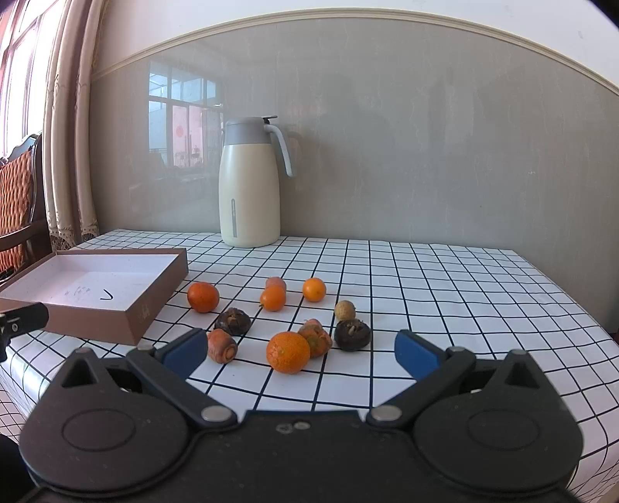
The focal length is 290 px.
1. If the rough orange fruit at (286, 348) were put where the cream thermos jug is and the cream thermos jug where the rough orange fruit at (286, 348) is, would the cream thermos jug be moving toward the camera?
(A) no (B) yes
(B)
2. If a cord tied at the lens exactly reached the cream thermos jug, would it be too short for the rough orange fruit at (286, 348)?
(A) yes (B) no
(B)
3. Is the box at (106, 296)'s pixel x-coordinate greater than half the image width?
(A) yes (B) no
(B)
